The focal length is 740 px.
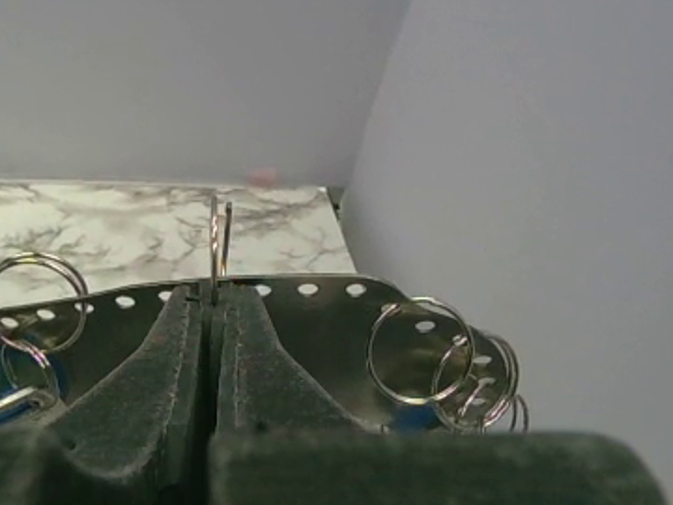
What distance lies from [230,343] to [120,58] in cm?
67.1

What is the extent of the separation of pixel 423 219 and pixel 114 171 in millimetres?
349

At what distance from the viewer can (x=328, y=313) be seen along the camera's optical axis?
165 mm

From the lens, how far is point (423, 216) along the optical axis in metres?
0.738

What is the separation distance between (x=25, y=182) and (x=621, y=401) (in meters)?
0.613

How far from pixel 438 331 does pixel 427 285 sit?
22.50 inches

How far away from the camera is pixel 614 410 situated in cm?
51.1

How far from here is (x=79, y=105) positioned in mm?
738

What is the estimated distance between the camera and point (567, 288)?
0.549m

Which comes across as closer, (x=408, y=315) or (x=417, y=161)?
(x=408, y=315)

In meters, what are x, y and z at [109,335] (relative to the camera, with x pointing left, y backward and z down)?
(0.050, -0.160, 0.019)

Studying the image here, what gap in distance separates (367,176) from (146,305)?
0.713 meters

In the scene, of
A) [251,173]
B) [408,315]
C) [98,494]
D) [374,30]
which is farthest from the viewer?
[251,173]

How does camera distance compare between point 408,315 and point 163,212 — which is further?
point 163,212

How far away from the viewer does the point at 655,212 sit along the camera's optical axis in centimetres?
47.2

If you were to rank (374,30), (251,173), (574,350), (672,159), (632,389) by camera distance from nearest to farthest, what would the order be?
(672,159) → (632,389) → (574,350) → (374,30) → (251,173)

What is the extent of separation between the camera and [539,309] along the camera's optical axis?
1.899ft

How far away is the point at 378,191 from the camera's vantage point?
0.833 meters

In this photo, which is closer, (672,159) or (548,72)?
(672,159)

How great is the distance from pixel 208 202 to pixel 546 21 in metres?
0.423

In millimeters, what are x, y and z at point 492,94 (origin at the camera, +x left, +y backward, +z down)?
(-129, -623, -133)

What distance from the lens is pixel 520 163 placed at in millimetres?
595

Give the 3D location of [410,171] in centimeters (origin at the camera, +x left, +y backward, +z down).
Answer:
(-7.4, -76.0, -8.4)
